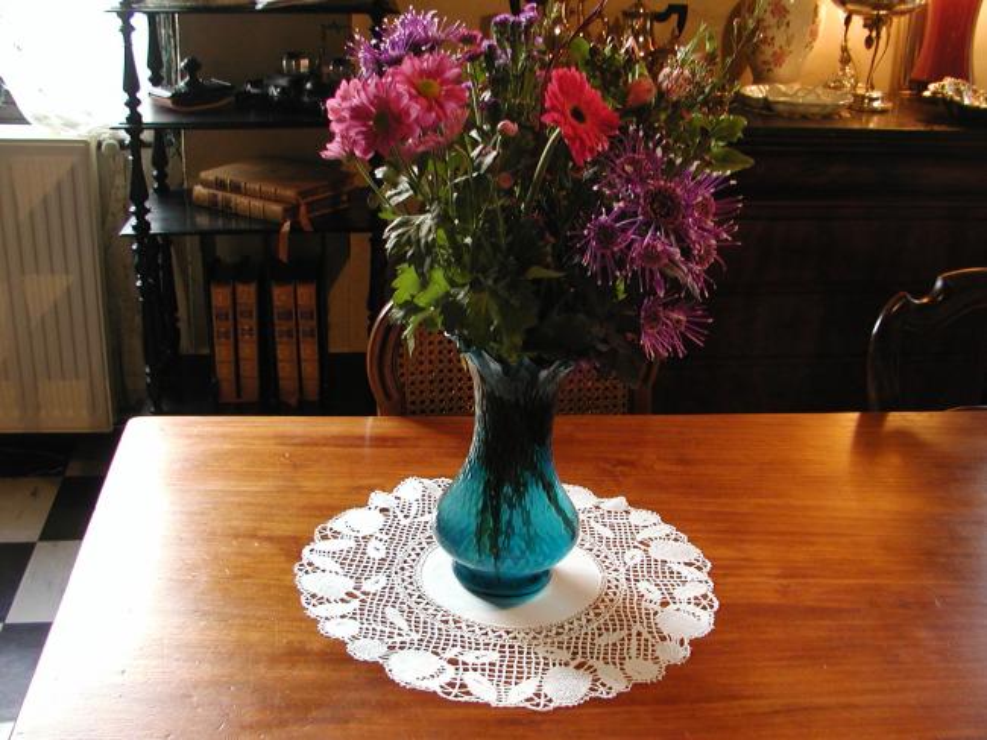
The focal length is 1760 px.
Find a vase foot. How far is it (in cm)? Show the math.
Location: (500, 582)
Opposite edges: (456, 576), (545, 585)
Span in pixels = √((545 - 456)² + (585 - 576)²) = 89 px
Actual span ≈ 10.5 cm
Depth = focal length · actual span / span in pixels = 1760 · 10.5 / 89 = 207.6 cm
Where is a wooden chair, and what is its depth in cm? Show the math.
Location: (454, 383)
Opposite edges: (369, 365), (649, 401)
Span in pixels = √((649 - 369)² + (401 - 365)²) = 282 px
Actual span ≈ 41.4 cm
Depth = focal length · actual span / span in pixels = 1760 · 41.4 / 282 = 258.4 cm
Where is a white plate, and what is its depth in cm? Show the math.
Location: (805, 101)
Opposite edges: (766, 98), (849, 102)
Span in pixels = √((849 - 766)² + (102 - 98)²) = 83 px
Actual span ≈ 17.0 cm
Depth = focal length · actual span / span in pixels = 1760 · 17.0 / 83 = 360.5 cm
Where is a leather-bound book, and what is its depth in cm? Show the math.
Location: (268, 205)
Opposite edges: (192, 201), (345, 207)
Span in pixels = √((345 - 192)² + (207 - 201)²) = 153 px
Actual span ≈ 31.2 cm
Depth = focal length · actual span / span in pixels = 1760 · 31.2 / 153 = 358.9 cm
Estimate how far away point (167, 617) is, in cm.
200.2
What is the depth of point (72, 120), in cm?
368.7
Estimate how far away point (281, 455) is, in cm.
234.6
